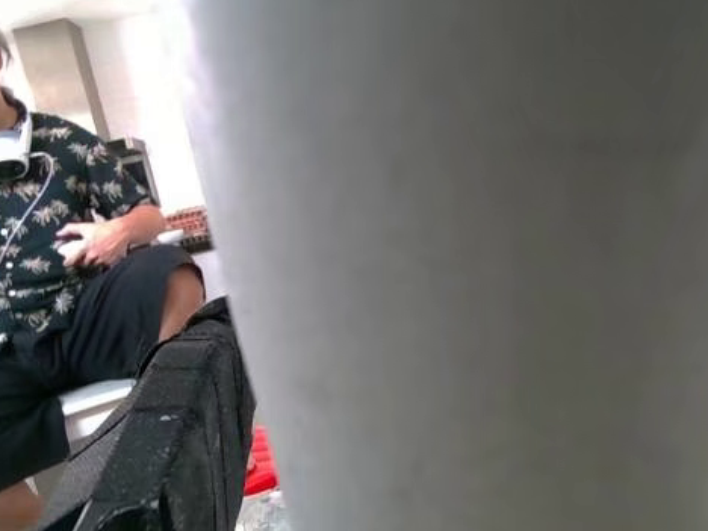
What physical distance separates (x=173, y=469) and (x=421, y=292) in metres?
0.04

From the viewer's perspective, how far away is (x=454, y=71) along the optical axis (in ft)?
0.10

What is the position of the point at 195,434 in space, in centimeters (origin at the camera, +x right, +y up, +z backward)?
(-1.8, -1.9, -6.9)

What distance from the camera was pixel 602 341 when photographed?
3.7cm

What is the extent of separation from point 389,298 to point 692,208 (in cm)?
1.8

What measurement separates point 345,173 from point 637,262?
0.057 feet

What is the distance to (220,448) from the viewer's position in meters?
0.08

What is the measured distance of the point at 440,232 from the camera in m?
0.04

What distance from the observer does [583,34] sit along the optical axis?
30 mm

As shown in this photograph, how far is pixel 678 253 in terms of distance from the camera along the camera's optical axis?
3.5 cm

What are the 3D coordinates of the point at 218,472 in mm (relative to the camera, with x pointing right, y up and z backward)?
(-16, -25, -75)

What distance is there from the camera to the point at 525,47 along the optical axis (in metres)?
0.03

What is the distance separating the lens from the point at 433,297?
0.123ft
